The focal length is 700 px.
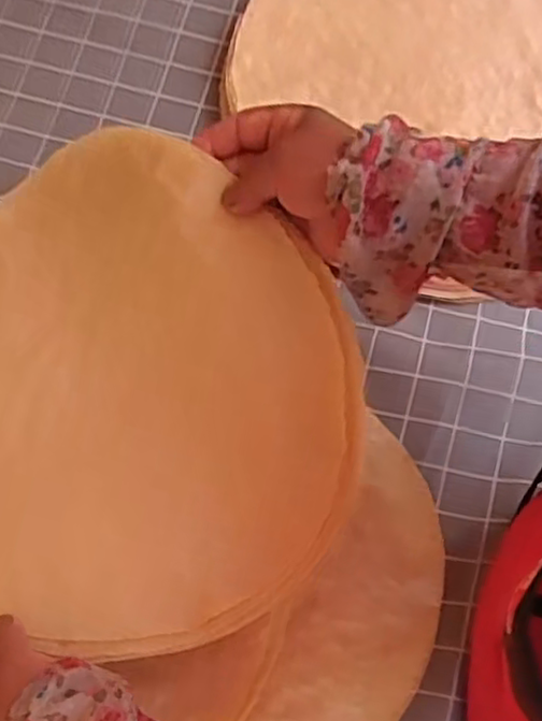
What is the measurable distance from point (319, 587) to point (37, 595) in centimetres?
20.2

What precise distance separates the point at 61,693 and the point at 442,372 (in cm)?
37.8

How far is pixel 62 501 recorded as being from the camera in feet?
1.573

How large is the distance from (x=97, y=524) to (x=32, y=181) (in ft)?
0.856

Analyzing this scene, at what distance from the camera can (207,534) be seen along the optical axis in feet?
1.543

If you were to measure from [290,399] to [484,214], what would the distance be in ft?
0.524

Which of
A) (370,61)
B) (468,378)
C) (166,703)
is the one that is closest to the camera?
(166,703)

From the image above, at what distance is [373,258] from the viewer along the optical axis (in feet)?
1.407

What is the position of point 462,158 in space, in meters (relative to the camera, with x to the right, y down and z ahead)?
(0.101, -0.099, 0.413)

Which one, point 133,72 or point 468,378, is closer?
point 468,378

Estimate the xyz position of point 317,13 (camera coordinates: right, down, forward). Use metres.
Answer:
(0.039, -0.289, 0.716)

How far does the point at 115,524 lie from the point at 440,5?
0.553m

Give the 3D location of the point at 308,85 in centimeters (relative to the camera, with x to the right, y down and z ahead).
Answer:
(3.0, -22.3, 68.8)

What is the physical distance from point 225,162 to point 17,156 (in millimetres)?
262

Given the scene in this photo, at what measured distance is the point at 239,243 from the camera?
19.22 inches

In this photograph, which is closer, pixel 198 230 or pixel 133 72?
pixel 198 230

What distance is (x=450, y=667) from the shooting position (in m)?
0.474

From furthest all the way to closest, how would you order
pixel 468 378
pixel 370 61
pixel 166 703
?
pixel 370 61, pixel 468 378, pixel 166 703

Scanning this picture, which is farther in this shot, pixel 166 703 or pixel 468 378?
pixel 468 378

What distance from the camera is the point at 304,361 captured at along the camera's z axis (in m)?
0.479

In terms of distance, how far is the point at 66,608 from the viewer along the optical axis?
1.407 ft

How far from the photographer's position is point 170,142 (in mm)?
483

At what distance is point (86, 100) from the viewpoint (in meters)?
0.693
